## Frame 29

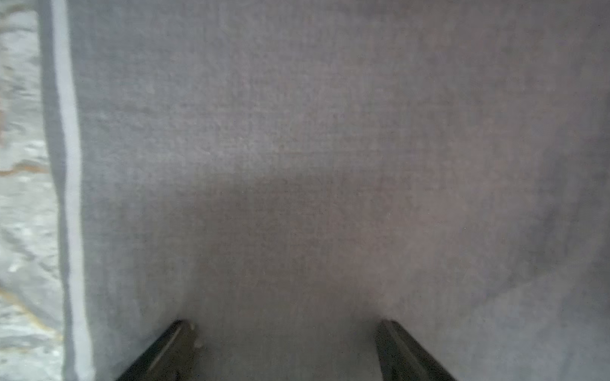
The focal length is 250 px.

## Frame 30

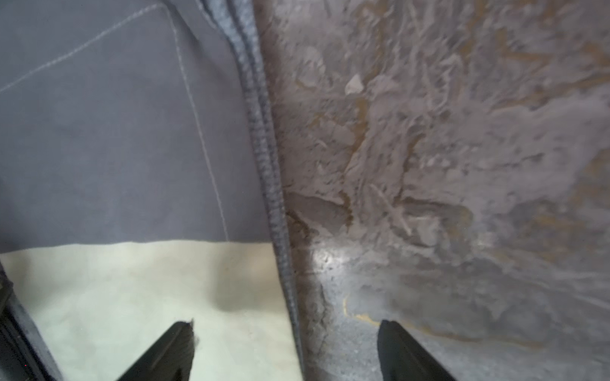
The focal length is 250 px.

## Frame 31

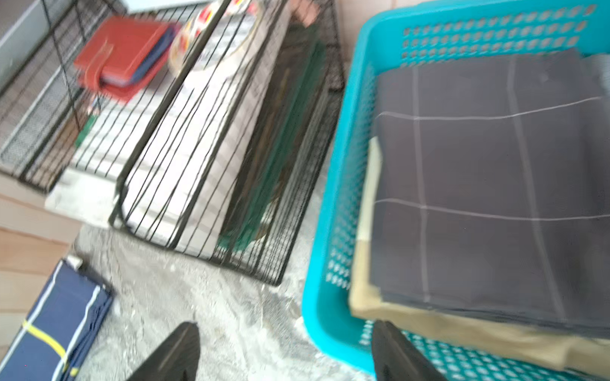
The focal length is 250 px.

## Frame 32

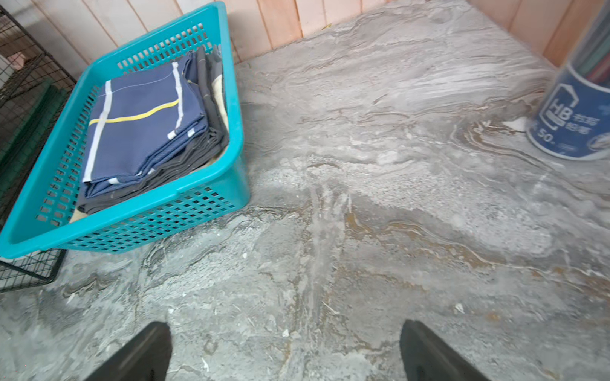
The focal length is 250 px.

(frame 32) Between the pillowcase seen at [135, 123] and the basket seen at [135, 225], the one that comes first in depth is the basket.
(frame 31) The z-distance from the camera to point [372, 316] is two hundred twenty-seven millimetres.
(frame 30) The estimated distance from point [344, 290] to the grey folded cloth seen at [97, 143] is one hundred twenty-one millimetres.
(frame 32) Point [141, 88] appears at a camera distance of three hundred forty-seven millimetres.
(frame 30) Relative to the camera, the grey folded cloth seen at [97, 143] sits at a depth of one hundred two millimetres.
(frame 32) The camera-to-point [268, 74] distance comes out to four hundred fifty-three millimetres.
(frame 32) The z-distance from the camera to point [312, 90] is three hundred ninety-four millimetres.
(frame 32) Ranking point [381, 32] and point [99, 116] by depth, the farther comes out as point [381, 32].
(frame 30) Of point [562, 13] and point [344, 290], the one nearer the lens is point [562, 13].
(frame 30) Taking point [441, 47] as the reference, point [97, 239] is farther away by thirty-nine millimetres.
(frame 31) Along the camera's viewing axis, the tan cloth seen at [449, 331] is two hundred eighteen millimetres out.
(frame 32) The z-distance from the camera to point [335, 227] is two hundred seventy millimetres.
